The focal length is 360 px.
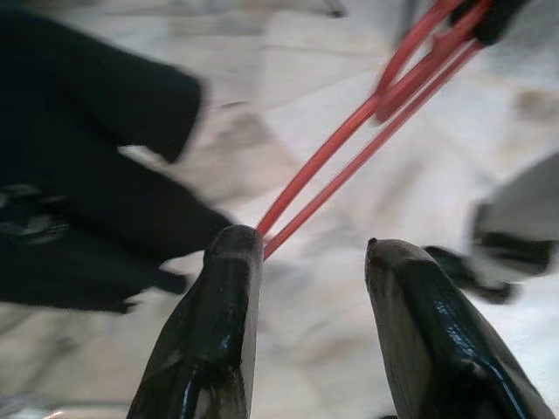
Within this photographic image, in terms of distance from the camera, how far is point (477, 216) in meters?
0.430

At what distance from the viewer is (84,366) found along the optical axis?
0.832 meters

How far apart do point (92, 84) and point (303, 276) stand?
0.637m

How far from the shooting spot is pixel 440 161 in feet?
2.767

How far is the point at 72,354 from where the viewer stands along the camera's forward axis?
847mm

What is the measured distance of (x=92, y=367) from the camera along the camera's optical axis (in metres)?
0.827

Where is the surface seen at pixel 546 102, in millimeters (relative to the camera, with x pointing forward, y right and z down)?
(867, 646, -266)

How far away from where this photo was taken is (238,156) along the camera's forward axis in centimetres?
92.1

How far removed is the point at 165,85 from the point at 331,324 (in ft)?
2.076

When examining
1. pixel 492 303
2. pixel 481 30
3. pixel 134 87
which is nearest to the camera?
pixel 481 30

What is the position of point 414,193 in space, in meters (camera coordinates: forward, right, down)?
(0.826, 0.306, -0.041)

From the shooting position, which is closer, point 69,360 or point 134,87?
point 134,87

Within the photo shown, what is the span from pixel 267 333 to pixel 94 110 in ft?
2.078

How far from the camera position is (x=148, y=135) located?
11.81 inches

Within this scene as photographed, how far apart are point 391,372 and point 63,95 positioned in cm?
26.1

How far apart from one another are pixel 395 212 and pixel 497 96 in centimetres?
40.5

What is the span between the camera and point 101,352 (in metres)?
0.835

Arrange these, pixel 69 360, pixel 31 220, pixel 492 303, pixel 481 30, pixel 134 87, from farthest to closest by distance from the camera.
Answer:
pixel 69 360 > pixel 492 303 > pixel 31 220 > pixel 134 87 > pixel 481 30

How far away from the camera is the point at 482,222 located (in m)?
0.409

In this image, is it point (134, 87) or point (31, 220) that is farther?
point (31, 220)

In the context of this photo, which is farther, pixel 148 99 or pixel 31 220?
pixel 31 220

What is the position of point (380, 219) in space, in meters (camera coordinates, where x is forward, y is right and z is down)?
(0.815, 0.223, 0.020)

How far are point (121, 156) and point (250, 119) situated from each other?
0.658 meters
